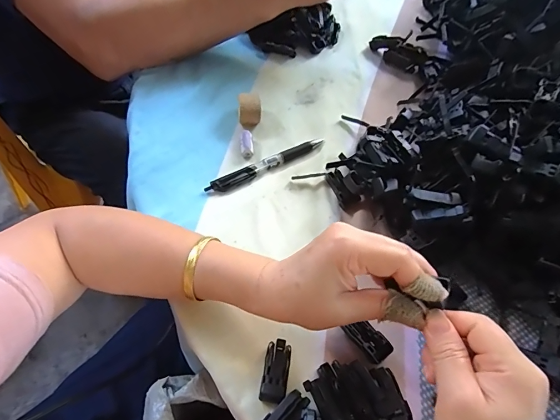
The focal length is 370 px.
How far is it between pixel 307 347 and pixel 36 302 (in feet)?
0.691

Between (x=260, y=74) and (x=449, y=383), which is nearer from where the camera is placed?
(x=449, y=383)

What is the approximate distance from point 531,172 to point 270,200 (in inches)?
8.98

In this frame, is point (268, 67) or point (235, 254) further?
point (268, 67)

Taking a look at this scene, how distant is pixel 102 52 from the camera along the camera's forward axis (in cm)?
47.5

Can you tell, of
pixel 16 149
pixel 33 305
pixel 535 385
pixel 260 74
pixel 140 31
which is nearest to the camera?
pixel 535 385

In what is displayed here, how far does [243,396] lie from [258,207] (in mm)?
178

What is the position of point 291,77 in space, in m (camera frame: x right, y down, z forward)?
(0.014, -0.173, 0.504)

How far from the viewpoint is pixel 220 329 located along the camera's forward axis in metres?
0.308

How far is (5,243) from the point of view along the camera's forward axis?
0.273 metres

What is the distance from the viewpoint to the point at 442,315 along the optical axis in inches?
8.95

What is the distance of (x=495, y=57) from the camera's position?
0.465m

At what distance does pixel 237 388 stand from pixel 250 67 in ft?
1.312

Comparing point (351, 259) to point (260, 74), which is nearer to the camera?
point (351, 259)

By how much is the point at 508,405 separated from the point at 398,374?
0.382 ft

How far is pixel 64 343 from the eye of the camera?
101.1 cm

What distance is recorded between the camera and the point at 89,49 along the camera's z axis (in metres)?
0.472

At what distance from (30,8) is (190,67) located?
0.210 m

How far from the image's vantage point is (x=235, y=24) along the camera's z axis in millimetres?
480

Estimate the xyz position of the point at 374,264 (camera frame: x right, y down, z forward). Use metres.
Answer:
(0.058, 0.034, 0.223)

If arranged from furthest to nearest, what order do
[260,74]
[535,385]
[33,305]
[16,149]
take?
[16,149] > [260,74] > [33,305] > [535,385]

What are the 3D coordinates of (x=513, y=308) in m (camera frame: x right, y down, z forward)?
(0.219, 0.094, 0.346)

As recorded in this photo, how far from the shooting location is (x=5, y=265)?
0.249 meters
